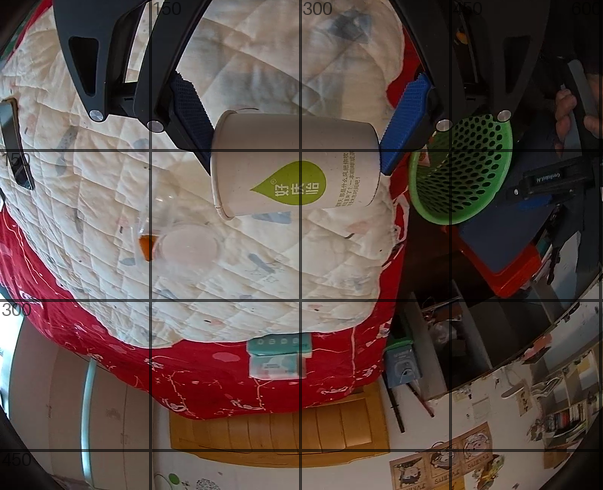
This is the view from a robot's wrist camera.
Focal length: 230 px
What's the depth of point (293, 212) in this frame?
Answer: approx. 24.2 centimetres
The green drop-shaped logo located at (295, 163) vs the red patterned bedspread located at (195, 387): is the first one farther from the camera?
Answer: no
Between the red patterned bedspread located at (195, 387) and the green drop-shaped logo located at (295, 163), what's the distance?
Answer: approx. 149.7 centimetres
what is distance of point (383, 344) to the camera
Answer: approx. 90.8 centimetres
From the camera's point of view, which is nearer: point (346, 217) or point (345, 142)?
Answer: point (345, 142)
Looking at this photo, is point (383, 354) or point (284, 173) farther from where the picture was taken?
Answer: point (383, 354)
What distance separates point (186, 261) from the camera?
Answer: approx. 30.4 centimetres
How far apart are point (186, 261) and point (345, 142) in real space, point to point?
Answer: approx. 28.8 centimetres
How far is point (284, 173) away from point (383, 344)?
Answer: approx. 103.1 centimetres
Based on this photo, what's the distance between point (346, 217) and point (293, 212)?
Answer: approx. 6.1 centimetres
